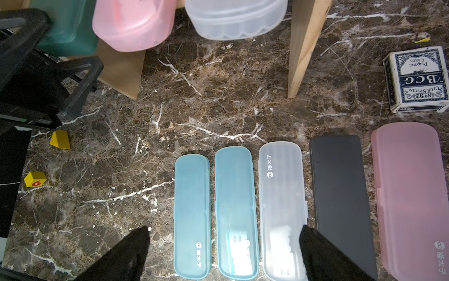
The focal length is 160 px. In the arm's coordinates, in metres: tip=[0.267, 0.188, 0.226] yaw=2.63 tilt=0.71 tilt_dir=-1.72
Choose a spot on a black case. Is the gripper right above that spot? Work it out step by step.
Black case: pixel (340, 195)
Where the gripper would land: (255, 196)
Gap right in the image ≈ 0.133 m
Gap up in the image ≈ 0.008 m
Image right, in the arm's axes = (cos(yaw), sin(yaw)) = (cos(2.63), sin(2.63)) = (-0.872, 0.490)
Image up, in the arm's axes = (-sin(yaw), cos(yaw)) = (-0.490, -0.872)
Move = gap right * image right + gap up * image up = 0.133 * (-0.872, 0.490) + 0.008 * (-0.490, -0.872) = (-0.120, 0.058) m
Target = tip + move = (0.267, 0.188) + (-0.120, 0.058) = (0.147, 0.246) m
Distance to move = sqrt((-0.120)^2 + 0.058^2) = 0.133 m
Lined up (within 0.02 m)? 0.133 >= 0.02, so no
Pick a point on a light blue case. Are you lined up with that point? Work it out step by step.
Light blue case: pixel (237, 239)
Where the gripper would land: (255, 196)
Gap right in the image ≈ -0.034 m
Gap up in the image ≈ -0.070 m
Image right, in the arm's axes = (cos(yaw), sin(yaw)) = (cos(2.63), sin(2.63)) = (-0.872, 0.490)
Image up, in the arm's axes = (-sin(yaw), cos(yaw)) = (-0.490, -0.872)
Move = gap right * image right + gap up * image up = -0.034 * (-0.872, 0.490) + (-0.070) * (-0.490, -0.872) = (0.064, 0.044) m
Target = tip + move = (0.267, 0.188) + (0.064, 0.044) = (0.331, 0.232) m
Distance to move = sqrt(0.064^2 + 0.044^2) = 0.078 m
Lined up (within 0.02 m)? 0.078 >= 0.02, so no
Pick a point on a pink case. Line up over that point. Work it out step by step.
Pink case: pixel (133, 24)
Where the gripper would land: (255, 196)
Gap right in the image ≈ -0.069 m
Gap up in the image ≈ 0.140 m
Image right, in the arm's axes = (cos(yaw), sin(yaw)) = (cos(2.63), sin(2.63)) = (-0.872, 0.490)
Image up, in the arm's axes = (-sin(yaw), cos(yaw)) = (-0.490, -0.872)
Move = gap right * image right + gap up * image up = -0.069 * (-0.872, 0.490) + 0.140 * (-0.490, -0.872) = (-0.008, -0.156) m
Target = tip + move = (0.267, 0.188) + (-0.008, -0.156) = (0.259, 0.032) m
Distance to move = sqrt((-0.008)^2 + (-0.156)^2) = 0.156 m
Lined up already (within 0.02 m)? 0.156 >= 0.02, so no
